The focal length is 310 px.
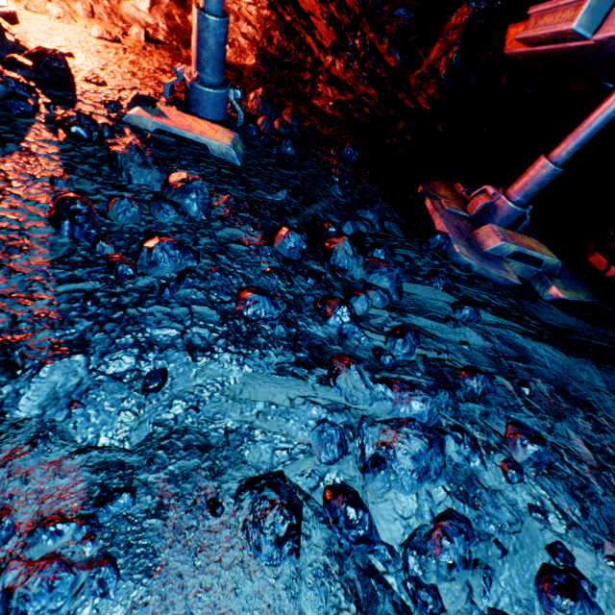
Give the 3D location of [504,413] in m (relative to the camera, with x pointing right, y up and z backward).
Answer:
(1.20, -0.65, -1.87)

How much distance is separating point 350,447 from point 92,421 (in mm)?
1035

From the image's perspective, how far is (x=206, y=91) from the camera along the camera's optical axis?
258cm

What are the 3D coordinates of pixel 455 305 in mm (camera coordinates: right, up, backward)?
(1158, 19, -2414)

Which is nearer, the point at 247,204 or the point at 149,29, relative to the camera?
the point at 247,204

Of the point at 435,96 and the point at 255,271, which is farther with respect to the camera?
the point at 435,96

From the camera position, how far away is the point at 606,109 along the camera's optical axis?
2629mm

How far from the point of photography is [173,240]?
1.58m

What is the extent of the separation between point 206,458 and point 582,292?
3.86m

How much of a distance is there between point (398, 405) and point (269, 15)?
5.02 m

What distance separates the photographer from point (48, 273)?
133 centimetres

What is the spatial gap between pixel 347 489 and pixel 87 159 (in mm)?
2291

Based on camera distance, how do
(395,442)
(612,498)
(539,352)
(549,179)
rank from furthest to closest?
(549,179) → (539,352) → (612,498) → (395,442)

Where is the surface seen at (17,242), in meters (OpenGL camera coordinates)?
(-1.28, 0.29, -1.36)

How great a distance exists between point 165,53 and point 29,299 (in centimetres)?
388

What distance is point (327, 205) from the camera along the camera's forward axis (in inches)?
107

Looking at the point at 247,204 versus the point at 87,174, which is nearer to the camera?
the point at 87,174

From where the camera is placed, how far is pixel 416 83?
4.40 m

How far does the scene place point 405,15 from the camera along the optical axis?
3.83 metres

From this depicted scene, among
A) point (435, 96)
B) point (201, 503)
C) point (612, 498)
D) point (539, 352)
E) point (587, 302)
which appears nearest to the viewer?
point (201, 503)

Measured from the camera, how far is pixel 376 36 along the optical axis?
13.2ft

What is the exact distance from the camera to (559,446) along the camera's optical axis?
6.02 feet

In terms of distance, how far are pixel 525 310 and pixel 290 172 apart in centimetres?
248
